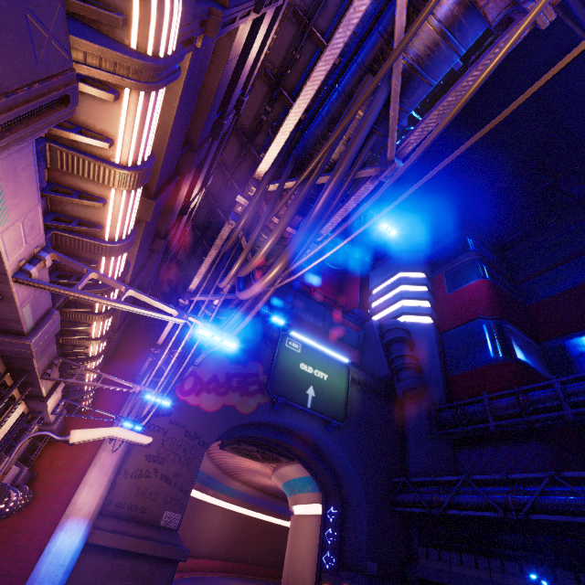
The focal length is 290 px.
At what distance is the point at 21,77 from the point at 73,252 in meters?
4.44

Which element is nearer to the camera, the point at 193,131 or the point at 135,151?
the point at 135,151

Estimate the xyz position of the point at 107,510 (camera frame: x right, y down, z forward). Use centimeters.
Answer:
(-916, 1078, 1447)

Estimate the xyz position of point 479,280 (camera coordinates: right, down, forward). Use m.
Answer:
(21.11, -1.39, 33.03)

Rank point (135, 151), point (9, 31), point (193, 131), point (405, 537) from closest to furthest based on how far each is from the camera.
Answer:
point (9, 31)
point (135, 151)
point (193, 131)
point (405, 537)

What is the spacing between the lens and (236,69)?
423 inches

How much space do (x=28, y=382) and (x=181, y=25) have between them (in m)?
8.78

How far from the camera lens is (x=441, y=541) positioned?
20219 mm

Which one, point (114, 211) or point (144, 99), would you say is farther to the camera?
point (114, 211)

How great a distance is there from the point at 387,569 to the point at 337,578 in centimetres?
353

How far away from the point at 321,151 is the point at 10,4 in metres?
3.42

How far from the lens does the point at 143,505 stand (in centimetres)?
1529

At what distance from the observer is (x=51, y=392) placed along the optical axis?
901cm

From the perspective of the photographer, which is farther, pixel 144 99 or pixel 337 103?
pixel 337 103

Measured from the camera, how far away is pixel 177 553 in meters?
14.6

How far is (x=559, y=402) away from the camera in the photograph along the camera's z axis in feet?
66.5

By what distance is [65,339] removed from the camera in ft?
28.7

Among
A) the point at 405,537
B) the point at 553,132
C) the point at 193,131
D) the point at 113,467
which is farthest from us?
the point at 553,132

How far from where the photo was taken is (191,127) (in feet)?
31.4

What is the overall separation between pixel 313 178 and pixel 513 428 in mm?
26804

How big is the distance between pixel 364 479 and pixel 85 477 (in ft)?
62.4

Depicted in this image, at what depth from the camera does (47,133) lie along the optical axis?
3771 millimetres

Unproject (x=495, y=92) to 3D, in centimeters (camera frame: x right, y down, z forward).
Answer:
(3626, -3561, 5216)
